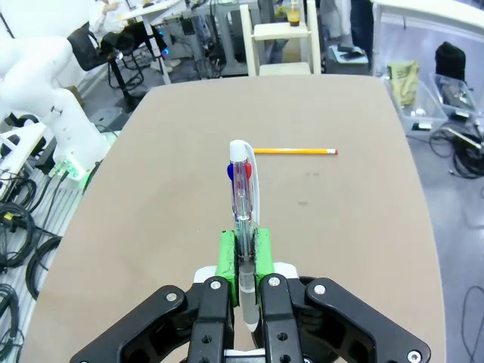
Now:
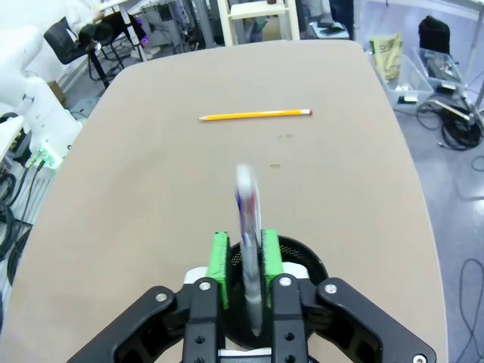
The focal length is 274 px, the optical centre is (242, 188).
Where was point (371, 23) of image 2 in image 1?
[389, 45]
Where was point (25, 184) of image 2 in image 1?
[46, 193]
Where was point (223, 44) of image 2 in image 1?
[245, 64]
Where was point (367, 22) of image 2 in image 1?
[386, 45]
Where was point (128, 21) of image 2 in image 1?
[150, 32]
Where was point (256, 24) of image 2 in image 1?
[276, 42]
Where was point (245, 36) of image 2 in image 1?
[265, 55]
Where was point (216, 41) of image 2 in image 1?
[237, 58]
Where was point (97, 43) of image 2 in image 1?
[119, 52]
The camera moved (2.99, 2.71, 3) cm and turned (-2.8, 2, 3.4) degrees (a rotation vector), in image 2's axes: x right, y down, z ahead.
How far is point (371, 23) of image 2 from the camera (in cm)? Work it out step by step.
Same point in image 1: (389, 45)
Lens distortion: too large to triangulate
Depth ≈ 250.5 cm
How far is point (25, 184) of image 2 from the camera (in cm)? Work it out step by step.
Same point in image 1: (46, 193)
Lens distortion: too large to triangulate
Depth ≈ 65.4 cm
